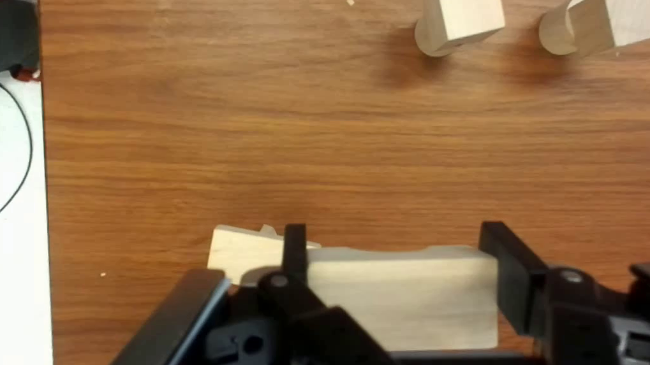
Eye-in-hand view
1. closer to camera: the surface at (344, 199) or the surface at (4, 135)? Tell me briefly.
The surface at (344, 199) is closest.
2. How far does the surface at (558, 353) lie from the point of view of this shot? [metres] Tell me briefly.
0.086 m.
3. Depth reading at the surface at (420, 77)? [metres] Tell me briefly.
Its depth is about 0.297 m.
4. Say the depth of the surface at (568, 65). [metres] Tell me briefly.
Approximately 0.298 m.
